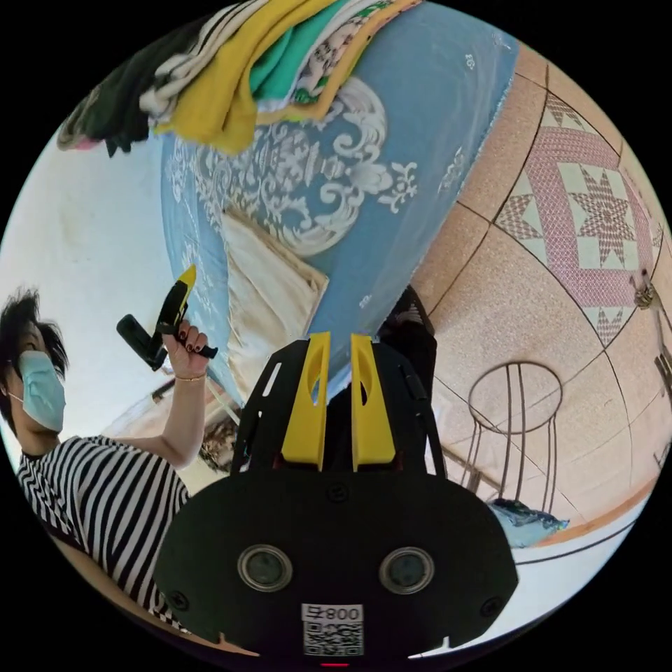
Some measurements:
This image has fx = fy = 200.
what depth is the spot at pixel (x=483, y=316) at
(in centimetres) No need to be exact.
63 cm or so.
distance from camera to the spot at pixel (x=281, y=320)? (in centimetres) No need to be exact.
It's 33 cm away.
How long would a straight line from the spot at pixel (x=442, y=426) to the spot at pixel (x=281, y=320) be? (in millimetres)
That's roughly 1196 mm.
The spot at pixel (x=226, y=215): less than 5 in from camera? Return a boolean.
false
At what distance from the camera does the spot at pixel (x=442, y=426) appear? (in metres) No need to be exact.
Close to 1.08 m.
